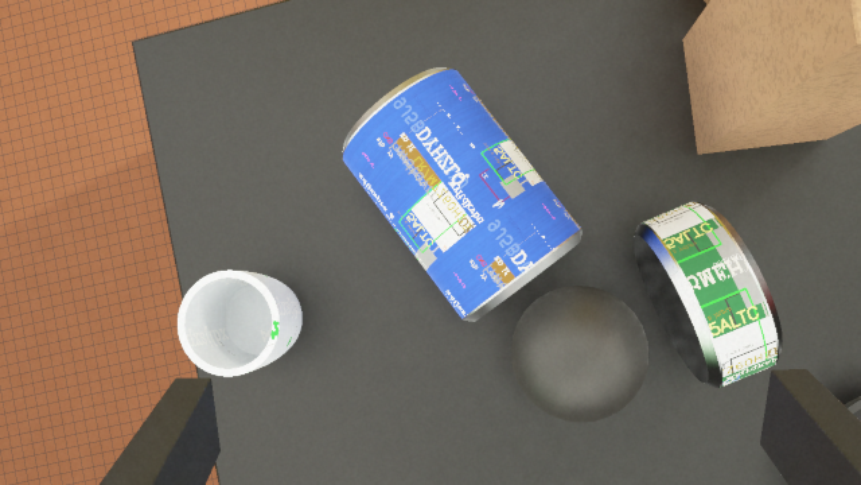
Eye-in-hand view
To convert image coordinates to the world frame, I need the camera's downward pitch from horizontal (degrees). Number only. 83
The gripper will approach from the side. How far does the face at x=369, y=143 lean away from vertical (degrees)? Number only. 57
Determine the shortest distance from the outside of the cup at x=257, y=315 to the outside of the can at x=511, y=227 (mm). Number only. 67
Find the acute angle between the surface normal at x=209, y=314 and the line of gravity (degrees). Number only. 87
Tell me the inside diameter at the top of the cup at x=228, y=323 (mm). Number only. 45
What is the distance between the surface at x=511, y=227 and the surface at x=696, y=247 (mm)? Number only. 81
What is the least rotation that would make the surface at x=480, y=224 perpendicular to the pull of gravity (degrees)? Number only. 2
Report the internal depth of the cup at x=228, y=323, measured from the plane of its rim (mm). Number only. 47
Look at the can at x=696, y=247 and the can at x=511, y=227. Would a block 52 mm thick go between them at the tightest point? no
